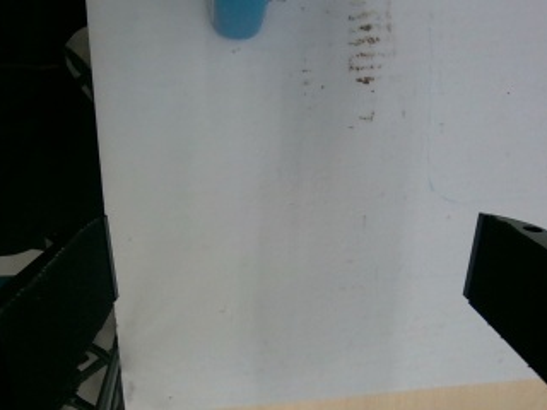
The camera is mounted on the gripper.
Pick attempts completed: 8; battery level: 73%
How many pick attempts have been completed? A total of 8 pick attempts have been completed.
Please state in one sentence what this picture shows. The picture shows a stained white surface viewed between two black gripper fingers, with part of a blue object visible at the top edge.
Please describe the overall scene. A mostly bare white surface with brownish marks fills the centre of the view, and a blue object is partly visible at the top edge. Black gripper fingers extend in from the left and right sides. A dark area with some cables lies beyond the left edge of the surface, and a strip of light wood colour runs along the bottom.
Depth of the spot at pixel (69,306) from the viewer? ~3 inches
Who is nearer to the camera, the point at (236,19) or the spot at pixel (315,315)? the point at (236,19)
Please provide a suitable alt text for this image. A gripper's view of a marked white surface with a blue object at the top edge.
